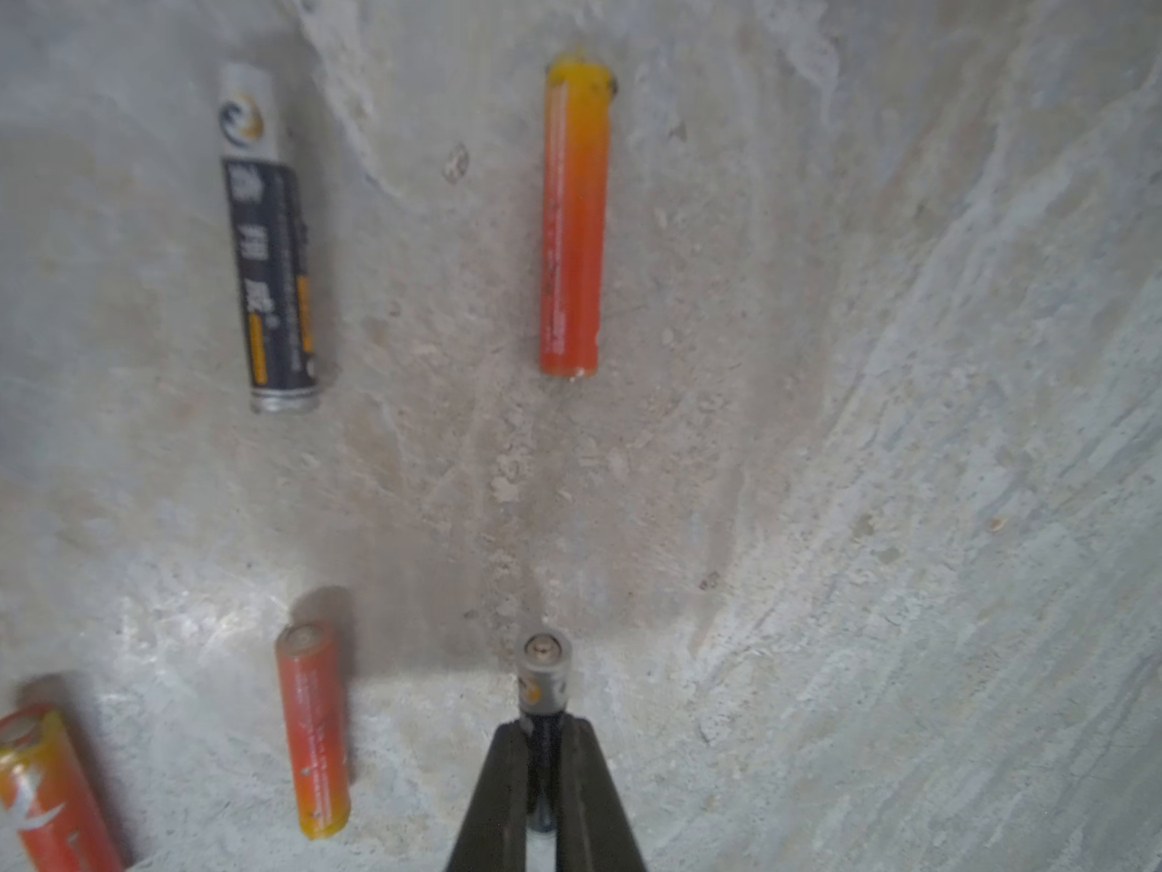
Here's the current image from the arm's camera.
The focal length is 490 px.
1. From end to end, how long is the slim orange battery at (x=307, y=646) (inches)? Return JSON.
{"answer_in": 1.7}
